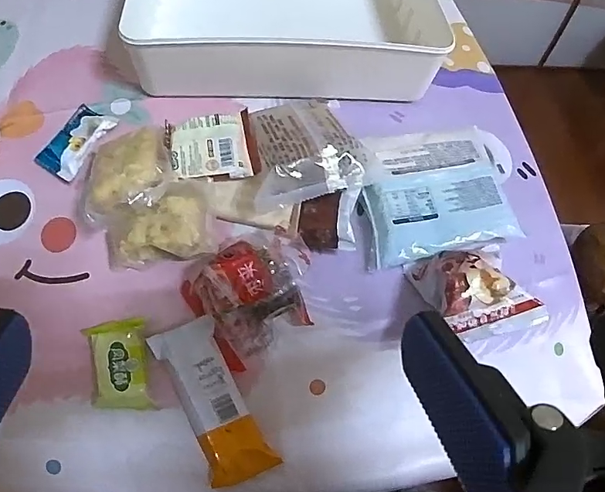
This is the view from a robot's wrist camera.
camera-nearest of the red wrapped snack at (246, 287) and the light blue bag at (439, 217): red wrapped snack
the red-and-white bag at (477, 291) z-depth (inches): 13.4
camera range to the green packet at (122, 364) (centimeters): 33.2
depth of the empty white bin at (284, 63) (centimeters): 40.9
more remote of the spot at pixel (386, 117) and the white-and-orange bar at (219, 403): spot at pixel (386, 117)
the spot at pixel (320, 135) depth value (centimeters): 37.9
